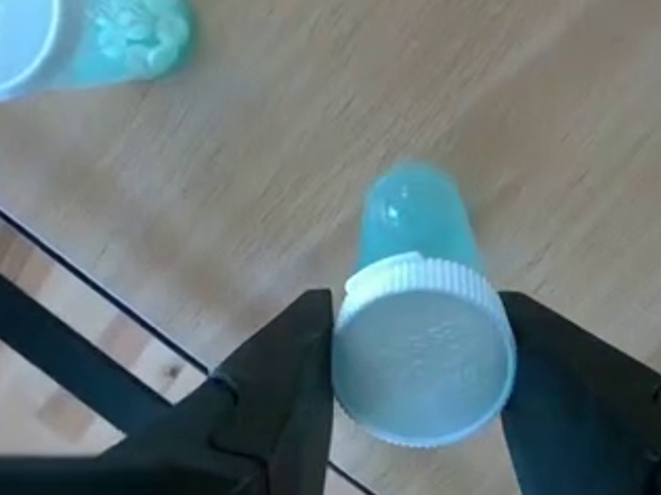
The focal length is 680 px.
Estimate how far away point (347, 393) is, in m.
0.089
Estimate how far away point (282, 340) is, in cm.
8.5
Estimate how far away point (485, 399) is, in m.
0.089
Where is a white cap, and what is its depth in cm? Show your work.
Position in the image: (427, 351)
Endpoints: (424, 259), (424, 445)
Size in pixels = 445 - 259 = 186 px
Real size: about 2.5 cm
Distance from the camera = focal length * real size / size in pixels = 680 * 2.5 / 186 = 9.1 cm
